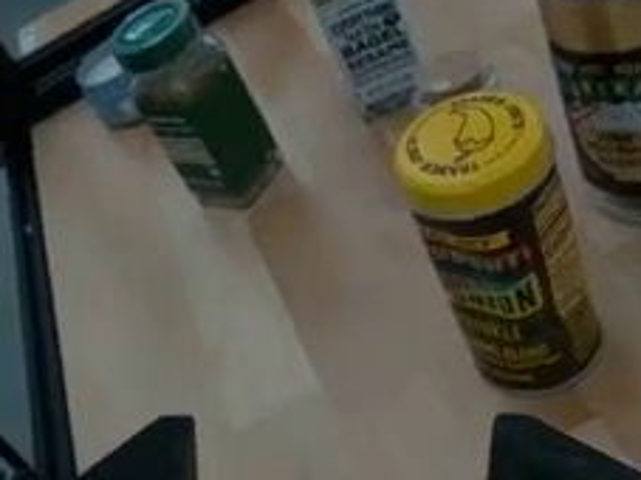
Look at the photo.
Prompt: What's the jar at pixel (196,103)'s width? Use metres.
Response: 0.052 metres

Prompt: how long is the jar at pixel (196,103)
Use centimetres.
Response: Roughly 11.5 centimetres.

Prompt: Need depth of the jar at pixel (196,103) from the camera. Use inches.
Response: Around 18.0 inches.

